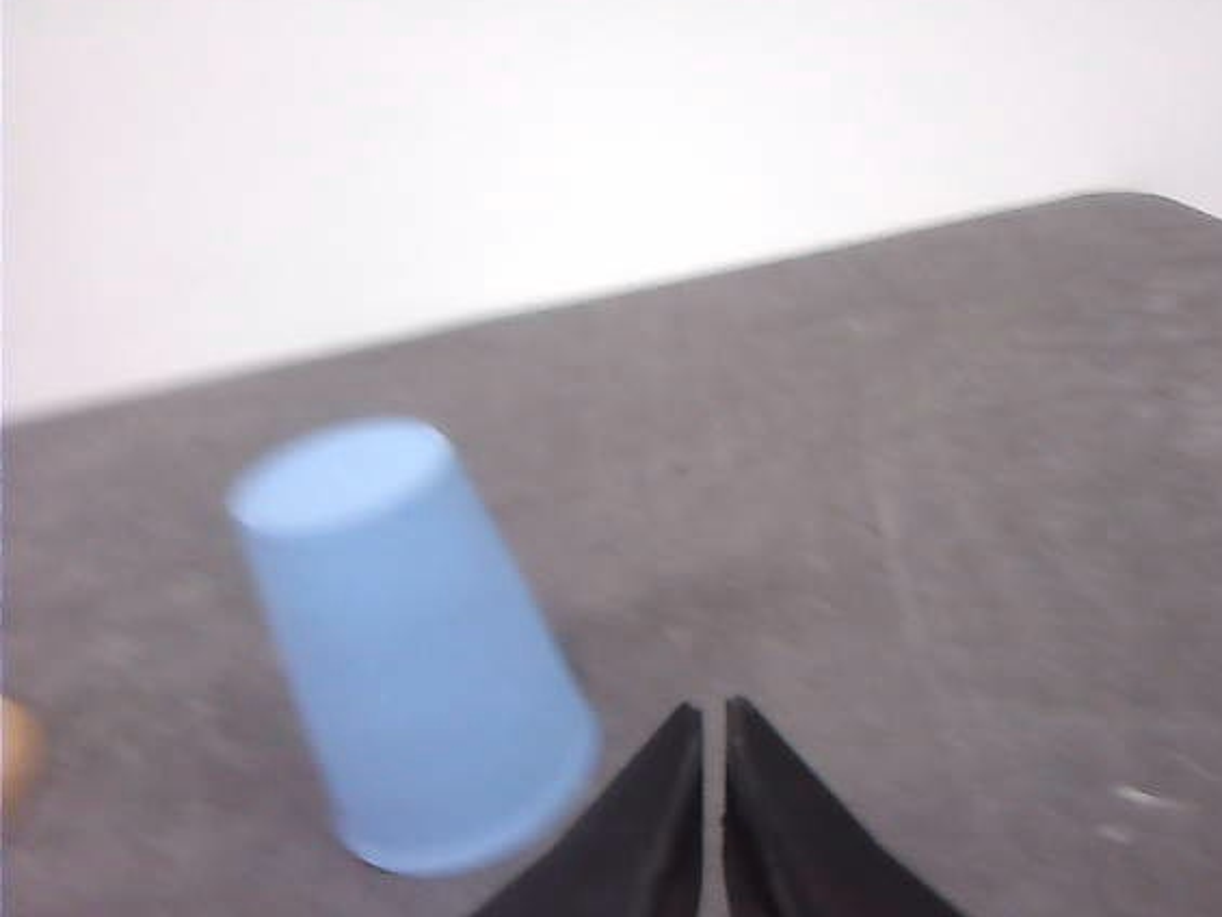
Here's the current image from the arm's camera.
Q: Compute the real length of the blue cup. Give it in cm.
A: 13.1
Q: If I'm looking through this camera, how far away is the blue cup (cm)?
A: 26.5
